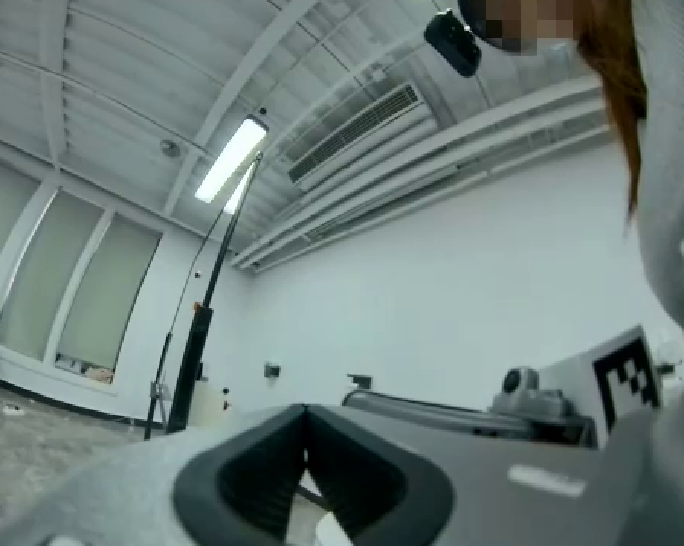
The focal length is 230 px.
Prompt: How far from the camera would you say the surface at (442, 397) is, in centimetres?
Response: roughly 120.5 centimetres

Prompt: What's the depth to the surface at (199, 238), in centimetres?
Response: roughly 290.0 centimetres

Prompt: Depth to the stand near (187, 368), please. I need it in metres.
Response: roughly 0.378 metres

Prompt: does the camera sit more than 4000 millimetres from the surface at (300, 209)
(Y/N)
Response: N

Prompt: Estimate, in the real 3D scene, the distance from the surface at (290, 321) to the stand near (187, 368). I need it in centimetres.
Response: roughly 200.0 centimetres

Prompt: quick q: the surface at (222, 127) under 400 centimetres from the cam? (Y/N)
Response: Y

